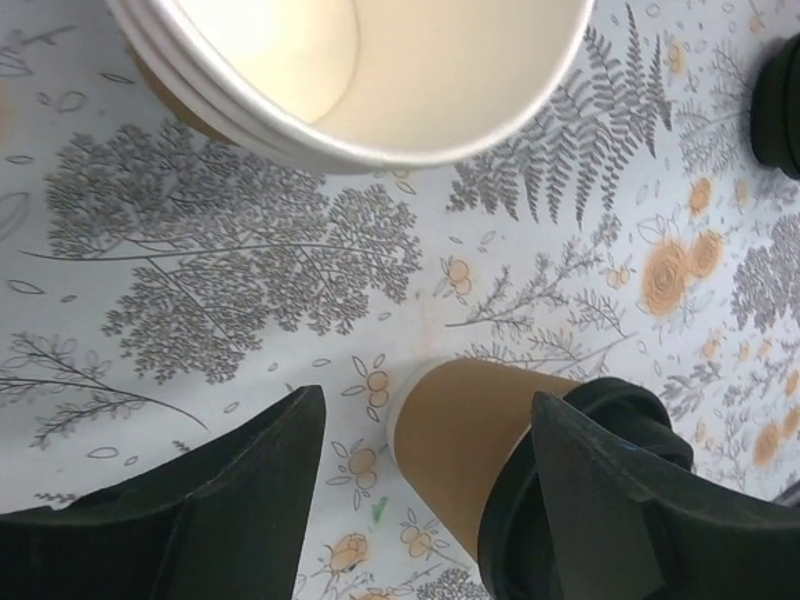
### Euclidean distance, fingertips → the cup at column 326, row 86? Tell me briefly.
Approximately 0.111 m.

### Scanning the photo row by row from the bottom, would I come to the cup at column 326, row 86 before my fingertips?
No.

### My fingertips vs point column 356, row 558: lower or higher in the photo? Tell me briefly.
The fingertips are higher in the photo.

